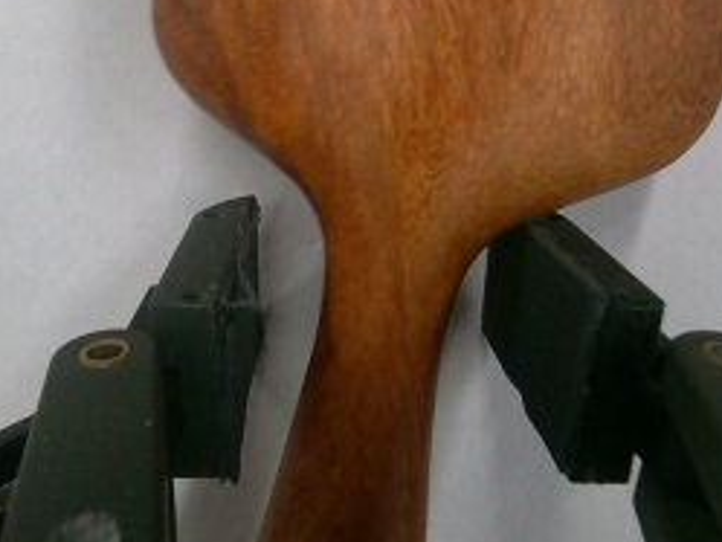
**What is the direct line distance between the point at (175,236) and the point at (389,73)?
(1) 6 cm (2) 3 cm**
1

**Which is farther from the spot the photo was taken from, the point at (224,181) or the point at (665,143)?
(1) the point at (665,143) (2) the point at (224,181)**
2

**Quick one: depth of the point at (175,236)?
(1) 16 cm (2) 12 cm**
2

